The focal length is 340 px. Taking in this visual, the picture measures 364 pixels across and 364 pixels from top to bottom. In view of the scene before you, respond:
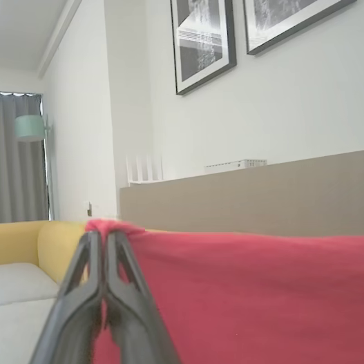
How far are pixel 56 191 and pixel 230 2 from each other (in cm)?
243.5

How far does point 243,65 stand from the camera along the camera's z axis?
5.129 ft

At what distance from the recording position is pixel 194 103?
6.024 feet

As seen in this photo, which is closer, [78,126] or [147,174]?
[147,174]

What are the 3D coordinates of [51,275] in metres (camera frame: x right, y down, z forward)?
(-0.879, 0.642, 2.150)

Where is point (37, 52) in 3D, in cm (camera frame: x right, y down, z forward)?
(-148.9, -136.6, 338.3)

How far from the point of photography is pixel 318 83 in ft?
4.19

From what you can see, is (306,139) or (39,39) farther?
(39,39)

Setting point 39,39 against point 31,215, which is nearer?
point 39,39

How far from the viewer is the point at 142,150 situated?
212.3cm

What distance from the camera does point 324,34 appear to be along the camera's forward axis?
1261 millimetres

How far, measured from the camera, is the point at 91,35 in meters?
2.33

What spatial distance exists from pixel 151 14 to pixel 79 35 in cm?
67.7

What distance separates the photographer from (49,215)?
3578 millimetres

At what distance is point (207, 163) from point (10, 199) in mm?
2624

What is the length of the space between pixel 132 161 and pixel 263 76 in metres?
0.91

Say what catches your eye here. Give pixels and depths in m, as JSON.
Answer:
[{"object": "yellow-and-grey fabric sofa", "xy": [3, 246], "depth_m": 2.532}]

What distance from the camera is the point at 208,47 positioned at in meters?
1.69
